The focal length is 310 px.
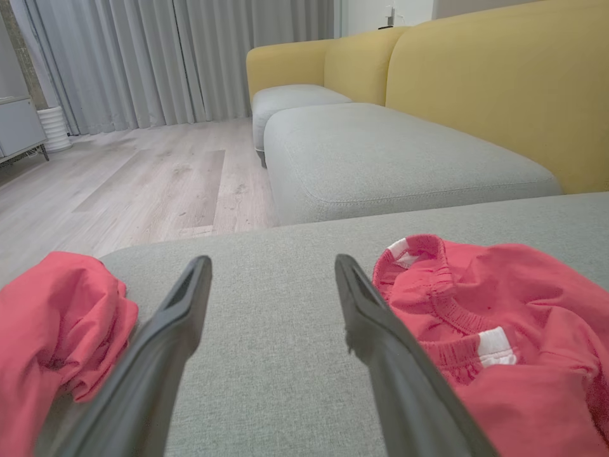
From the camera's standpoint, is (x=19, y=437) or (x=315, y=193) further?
(x=315, y=193)

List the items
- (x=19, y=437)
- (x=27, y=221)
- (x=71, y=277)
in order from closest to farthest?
(x=19, y=437) → (x=71, y=277) → (x=27, y=221)

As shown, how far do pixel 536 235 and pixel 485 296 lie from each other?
0.603 ft

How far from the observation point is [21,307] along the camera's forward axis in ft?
0.673

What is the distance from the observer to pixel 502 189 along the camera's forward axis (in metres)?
0.653

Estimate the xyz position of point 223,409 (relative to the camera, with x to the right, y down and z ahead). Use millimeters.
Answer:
(-55, 125, 202)

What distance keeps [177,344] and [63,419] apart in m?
0.224

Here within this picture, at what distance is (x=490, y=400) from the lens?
146 mm

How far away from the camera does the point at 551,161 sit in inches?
29.59

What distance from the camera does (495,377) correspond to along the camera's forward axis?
15.3cm

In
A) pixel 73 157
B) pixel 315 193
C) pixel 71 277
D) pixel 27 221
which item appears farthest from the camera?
pixel 73 157

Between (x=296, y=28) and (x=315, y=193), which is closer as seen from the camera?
(x=315, y=193)

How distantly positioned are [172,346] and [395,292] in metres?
0.207

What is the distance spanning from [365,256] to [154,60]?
3681 mm

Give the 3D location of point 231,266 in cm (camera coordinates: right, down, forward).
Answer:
(-8.5, 4.5, 35.5)

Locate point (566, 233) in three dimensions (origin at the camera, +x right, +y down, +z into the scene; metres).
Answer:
(0.304, 0.006, 0.379)

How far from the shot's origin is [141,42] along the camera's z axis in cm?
303.1

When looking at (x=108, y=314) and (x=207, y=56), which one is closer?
(x=108, y=314)

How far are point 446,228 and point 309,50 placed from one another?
8.734 ft

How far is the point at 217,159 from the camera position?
6.848 ft

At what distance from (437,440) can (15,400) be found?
0.234 meters

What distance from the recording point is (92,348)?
21.1 cm

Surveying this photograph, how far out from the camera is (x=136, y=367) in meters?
0.058
